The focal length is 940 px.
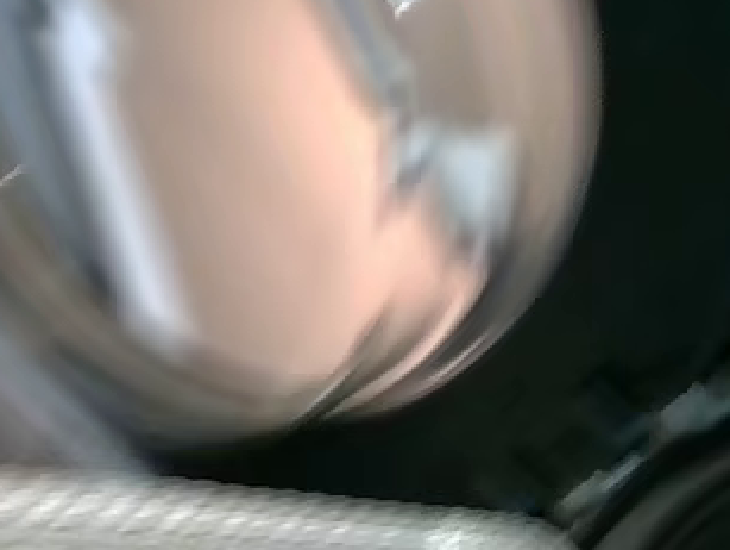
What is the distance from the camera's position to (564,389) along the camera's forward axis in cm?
36.4

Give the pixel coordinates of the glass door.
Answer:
(224, 115)

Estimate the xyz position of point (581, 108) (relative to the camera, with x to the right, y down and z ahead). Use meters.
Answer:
(0.068, -0.052, 0.311)

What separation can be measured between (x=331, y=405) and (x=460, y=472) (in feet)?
0.208

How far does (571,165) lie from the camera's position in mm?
320

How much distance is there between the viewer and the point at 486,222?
0.335m

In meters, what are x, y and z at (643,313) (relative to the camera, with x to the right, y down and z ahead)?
(0.096, 0.014, 0.335)

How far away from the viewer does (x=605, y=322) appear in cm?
34.3

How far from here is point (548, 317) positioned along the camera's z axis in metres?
0.352

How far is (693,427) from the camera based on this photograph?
38.2 cm

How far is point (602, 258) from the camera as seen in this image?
33.2 cm

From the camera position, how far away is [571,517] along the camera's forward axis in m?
0.423
